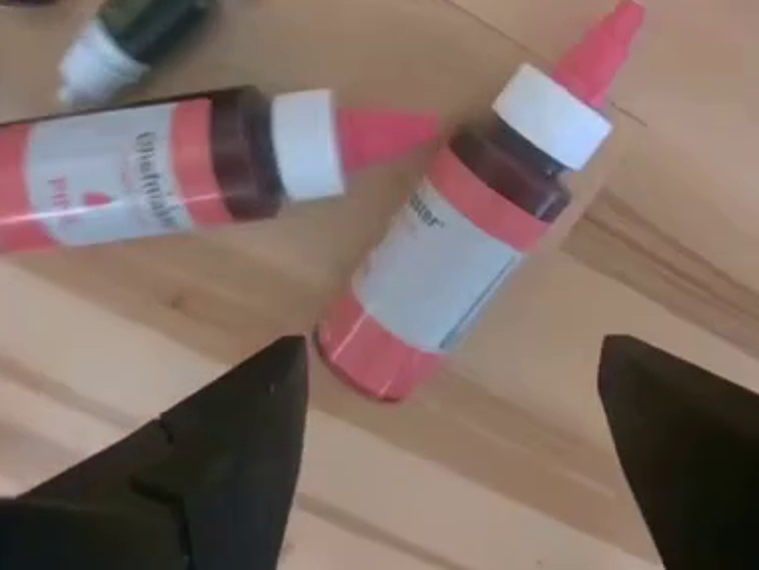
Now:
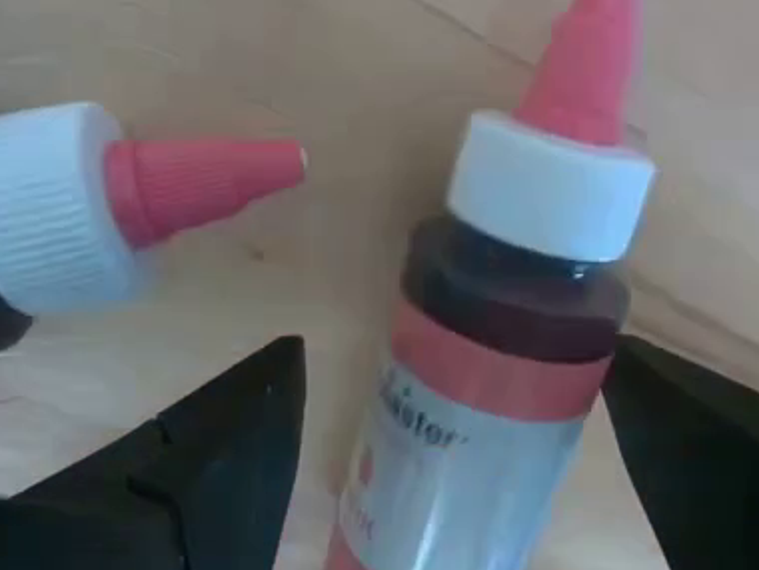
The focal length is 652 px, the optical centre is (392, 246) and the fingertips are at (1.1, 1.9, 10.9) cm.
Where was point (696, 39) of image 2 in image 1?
[682, 64]
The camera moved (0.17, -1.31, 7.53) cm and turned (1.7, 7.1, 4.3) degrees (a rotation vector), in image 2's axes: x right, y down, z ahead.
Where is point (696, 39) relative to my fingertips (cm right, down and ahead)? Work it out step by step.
Same point in image 1: (682, 64)
Lens distortion: small
Corrected for the turn = (682, 64) rotated by (-1.7, -7.1, -4.3) degrees = (575, 75)
Disparity in x = 575 − 696 = -121 px
Pixels from centre = 575 − 392 = 183 px
Depth = (focal length × move right − pixels from centre × move ahead) / disparity = (652 × 0.17 − 183 × 7.53) / (-121) = (110.84 − 1377.99) / (-121) = -1267.15 / (-121) = 10.5 cm
Right of the camera = (x − centre x) × depth / focal length = (696 − 392) × 10.5 / 652 = 4.9 cm
Down from the camera = (y − centre y) × depth / focal length = (39 − 246) × 10.5 / 652 = -3.3 cm
Offset = (right, down, depth) − fingertips = (4.9, -3.3, 10.5) − (1.1, 1.9, 10.9) = (3.8, -5.2, -0.4) cm
Would the fingertips close on that exact spot? no
